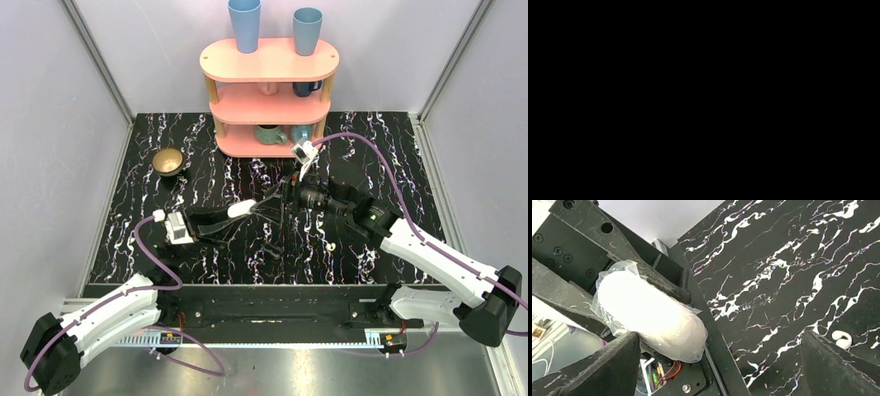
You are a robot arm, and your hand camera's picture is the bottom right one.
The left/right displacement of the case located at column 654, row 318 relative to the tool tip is 2.9 cm to the left.
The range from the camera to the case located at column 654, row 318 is 14.8 cm.
